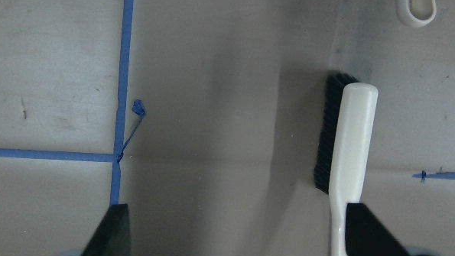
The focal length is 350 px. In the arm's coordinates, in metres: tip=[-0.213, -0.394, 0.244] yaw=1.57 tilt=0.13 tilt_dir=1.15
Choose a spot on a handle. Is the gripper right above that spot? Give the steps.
Handle: pixel (359, 101)
Where the gripper would land: (196, 99)
Error right in the picture ~ 0.166 m
Error up in the picture ~ 0.005 m
Picture right, in the arm's axes = (cos(yaw), sin(yaw)) = (cos(1.57), sin(1.57)) = (0.001, 1.000)
Picture up, in the arm's axes = (-sin(yaw), cos(yaw)) = (-1.000, 0.001)
Move = error right * picture right + error up * picture up = 0.166 * (0.001, 1.000) + 0.005 * (-1.000, 0.001) = (-0.005, 0.166) m
Target = tip + move = (-0.213, -0.394) + (-0.005, 0.166) = (-0.218, -0.228) m
Length of the move = sqrt((-0.005)**2 + 0.166**2) = 0.166 m
Lined up (within 0.02 m)? 0.166 >= 0.02, so no
